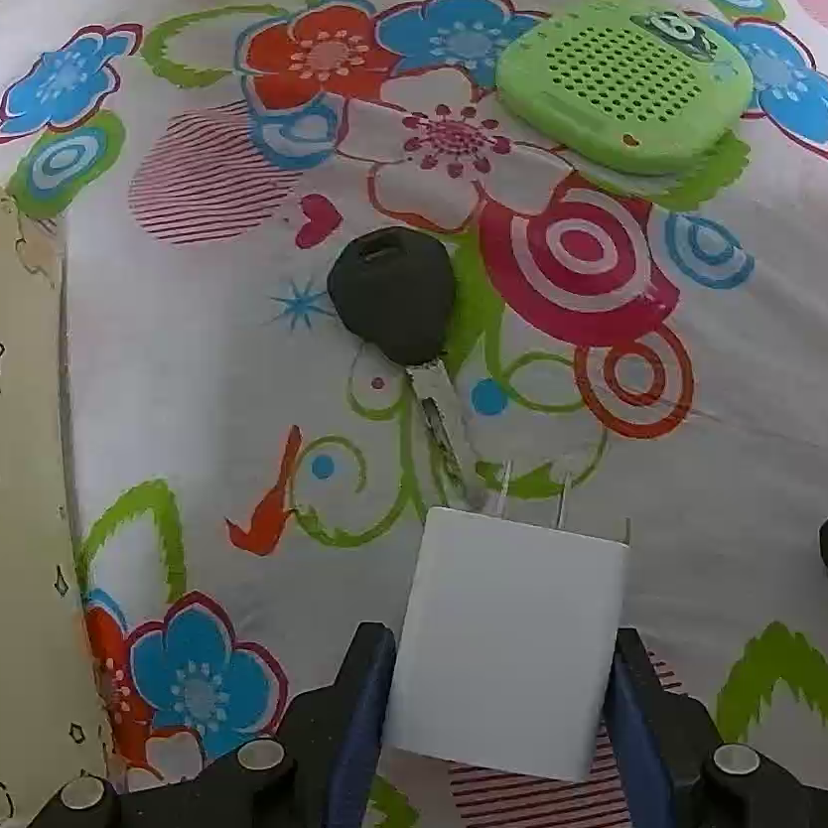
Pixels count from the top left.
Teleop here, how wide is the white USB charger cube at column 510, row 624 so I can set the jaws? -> 3.8cm
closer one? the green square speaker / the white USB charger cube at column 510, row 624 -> The white USB charger cube
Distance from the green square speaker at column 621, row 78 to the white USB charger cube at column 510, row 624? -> 16.8cm
